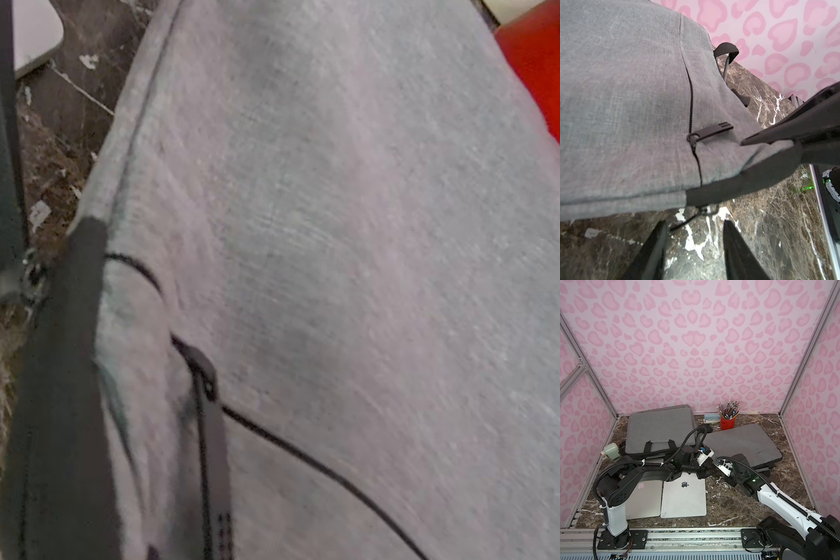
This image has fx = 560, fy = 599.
What depth would a depth sensor at the camera report for point column 253, row 549? Roughly is fine.
Answer:
5 inches.
depth of point column 549, row 452
Roughly is fine.
Answer:
10 inches.
Tell me the distance from the viewpoint to point column 323, row 376. Roughly is fine.
Answer:
6 inches.
